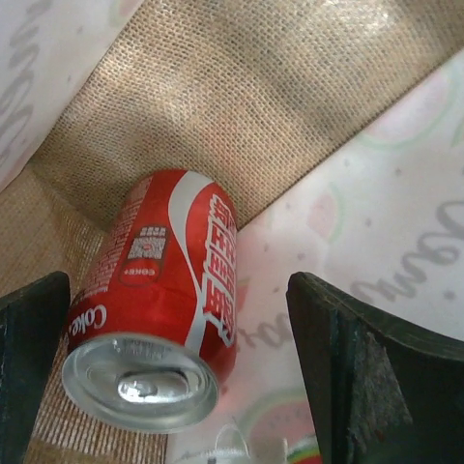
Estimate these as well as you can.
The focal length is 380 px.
Question: Report fingertip-to-red Coke can range. Measure in millimeters. Number only.
Answer: 21

